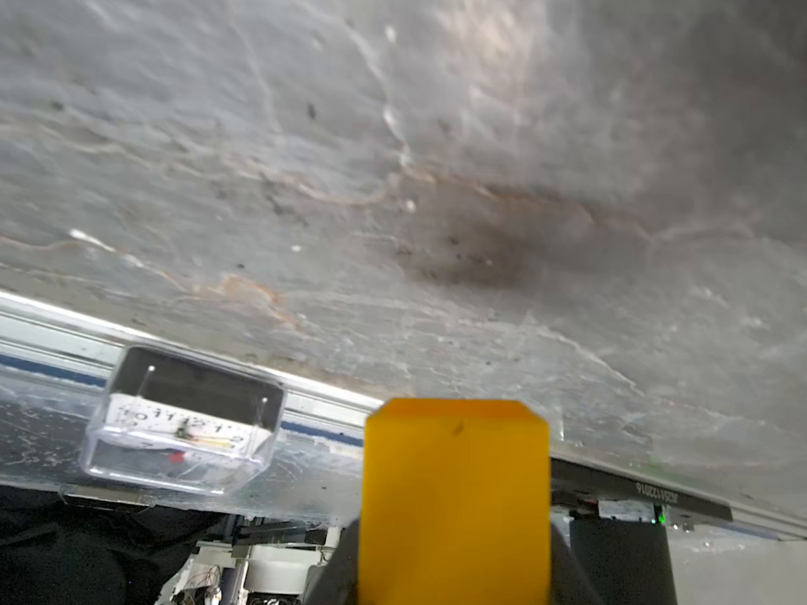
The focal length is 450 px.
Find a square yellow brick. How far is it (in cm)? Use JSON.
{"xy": [455, 506], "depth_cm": 7.5}
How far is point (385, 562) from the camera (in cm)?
7.5
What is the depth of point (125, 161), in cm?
8.2
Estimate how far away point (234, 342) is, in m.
0.148
